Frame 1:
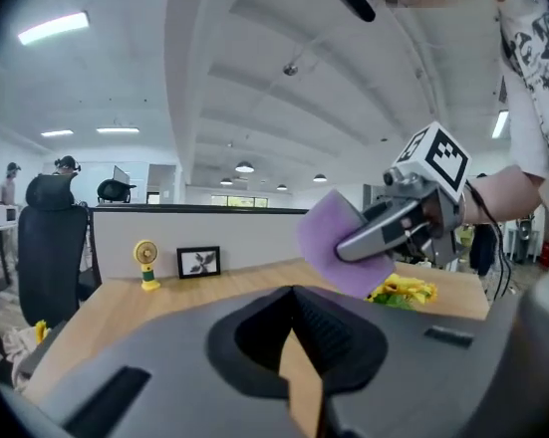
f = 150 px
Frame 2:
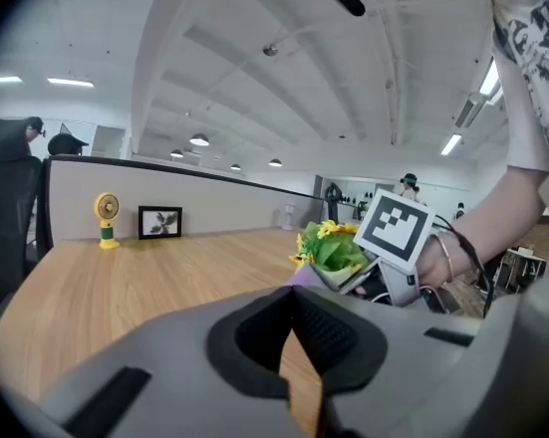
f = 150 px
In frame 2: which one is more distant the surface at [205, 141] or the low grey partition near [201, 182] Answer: The surface at [205, 141]
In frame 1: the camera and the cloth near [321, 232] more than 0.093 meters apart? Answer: Yep
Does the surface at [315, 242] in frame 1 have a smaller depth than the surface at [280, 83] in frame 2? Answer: Yep
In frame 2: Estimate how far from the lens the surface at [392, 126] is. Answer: About 2.89 meters
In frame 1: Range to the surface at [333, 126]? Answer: About 3.61 meters
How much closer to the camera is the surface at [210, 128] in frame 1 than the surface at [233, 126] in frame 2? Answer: 0.80 meters
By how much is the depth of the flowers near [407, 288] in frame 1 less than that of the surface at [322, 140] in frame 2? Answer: 4.96 meters
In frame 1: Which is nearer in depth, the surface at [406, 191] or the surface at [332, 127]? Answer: The surface at [406, 191]
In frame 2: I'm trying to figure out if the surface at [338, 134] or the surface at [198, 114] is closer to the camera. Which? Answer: The surface at [198, 114]
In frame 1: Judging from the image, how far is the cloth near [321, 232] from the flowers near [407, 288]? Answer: About 0.16 meters
